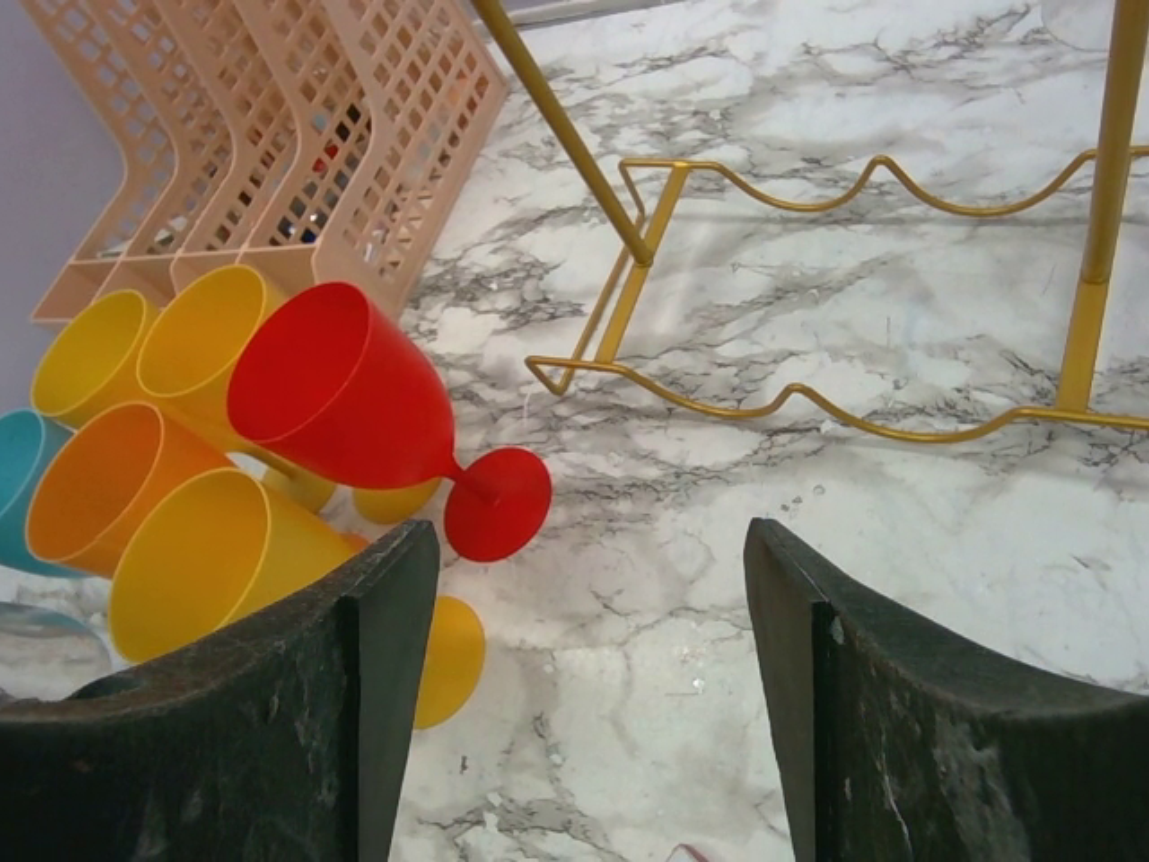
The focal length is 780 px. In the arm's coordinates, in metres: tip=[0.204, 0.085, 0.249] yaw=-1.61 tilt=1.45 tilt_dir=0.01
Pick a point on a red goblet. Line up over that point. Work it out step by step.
Red goblet: at (340, 404)
Where the gripper would land: (829, 755)
Gap right in the picture ~ -0.153 m
Gap up in the picture ~ 0.120 m
Picture right, in the arm's axes = (cos(yaw), sin(yaw)) = (cos(-1.61), sin(-1.61)) = (-0.039, -0.999)
Picture up, in the arm's axes = (-sin(yaw), cos(yaw)) = (0.999, -0.039)
Move = gap right * picture right + gap up * picture up = -0.153 * (-0.039, -0.999) + 0.120 * (0.999, -0.039) = (0.126, 0.148) m
New position = tip + move = (0.204, 0.085) + (0.126, 0.148) = (0.330, 0.233) m
Distance to move = sqrt(0.126**2 + 0.148**2) = 0.194 m
Lined up before moving (within 0.02 m)? 0.194 >= 0.02, so no
